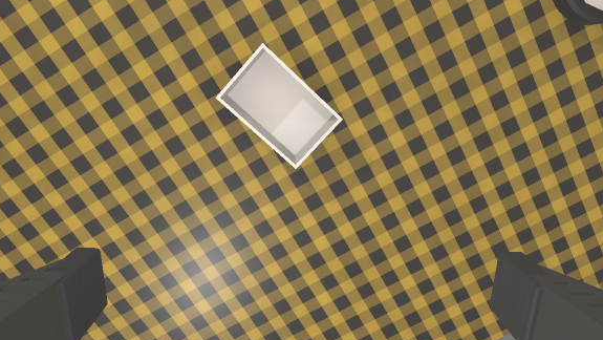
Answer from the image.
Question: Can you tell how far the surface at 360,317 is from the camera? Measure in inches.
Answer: approximately 17.3 inches

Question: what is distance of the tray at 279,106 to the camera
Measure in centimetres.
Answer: approximately 37.4 centimetres

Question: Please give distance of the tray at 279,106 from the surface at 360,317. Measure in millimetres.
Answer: approximately 254 millimetres

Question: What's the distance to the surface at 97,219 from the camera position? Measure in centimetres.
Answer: approximately 40.0 centimetres

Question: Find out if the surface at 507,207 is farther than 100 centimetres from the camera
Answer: no

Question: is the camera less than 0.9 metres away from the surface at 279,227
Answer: yes

